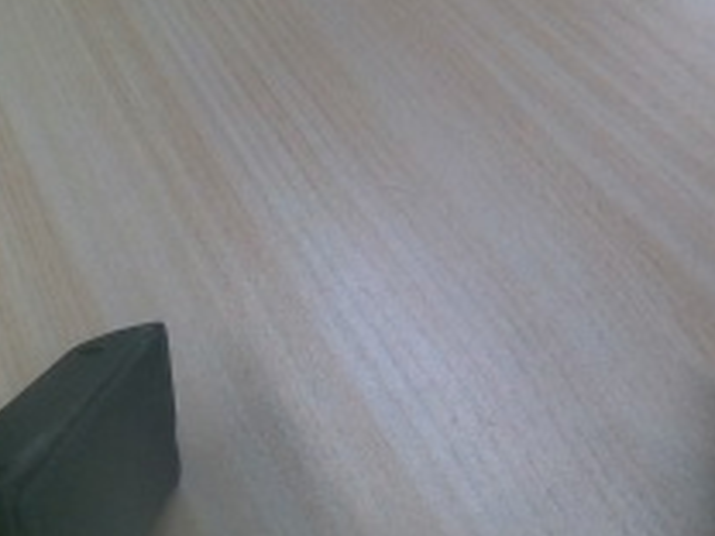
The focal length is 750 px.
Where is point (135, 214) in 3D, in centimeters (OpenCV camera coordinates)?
(-3.7, -0.9, 12.8)

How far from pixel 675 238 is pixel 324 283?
0.057m

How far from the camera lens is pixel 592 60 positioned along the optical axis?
0.142 m

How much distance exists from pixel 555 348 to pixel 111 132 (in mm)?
87

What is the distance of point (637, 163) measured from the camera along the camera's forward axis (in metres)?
0.128

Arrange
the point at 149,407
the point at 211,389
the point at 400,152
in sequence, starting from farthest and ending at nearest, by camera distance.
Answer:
1. the point at 400,152
2. the point at 211,389
3. the point at 149,407

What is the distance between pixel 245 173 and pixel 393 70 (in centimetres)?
3.5

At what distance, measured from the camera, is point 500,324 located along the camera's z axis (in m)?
0.113

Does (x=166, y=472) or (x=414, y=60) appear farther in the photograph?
(x=414, y=60)

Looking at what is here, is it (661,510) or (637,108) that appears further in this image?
(637,108)

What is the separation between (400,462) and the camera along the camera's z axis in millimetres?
102

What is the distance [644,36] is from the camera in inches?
5.68

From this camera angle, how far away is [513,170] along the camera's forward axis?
12.9cm

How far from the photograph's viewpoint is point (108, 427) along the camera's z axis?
0.243ft

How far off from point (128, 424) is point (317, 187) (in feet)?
0.201

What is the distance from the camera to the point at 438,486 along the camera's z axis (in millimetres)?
100

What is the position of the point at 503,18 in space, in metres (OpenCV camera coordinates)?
(0.029, -0.049, 0.149)

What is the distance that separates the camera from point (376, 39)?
0.484 ft

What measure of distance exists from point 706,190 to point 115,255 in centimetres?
9.9

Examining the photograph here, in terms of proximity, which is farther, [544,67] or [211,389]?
[544,67]

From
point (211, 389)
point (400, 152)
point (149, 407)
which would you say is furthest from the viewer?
point (400, 152)

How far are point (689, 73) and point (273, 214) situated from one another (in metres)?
0.082

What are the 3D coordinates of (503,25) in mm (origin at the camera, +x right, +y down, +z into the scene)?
(29, -47, 148)
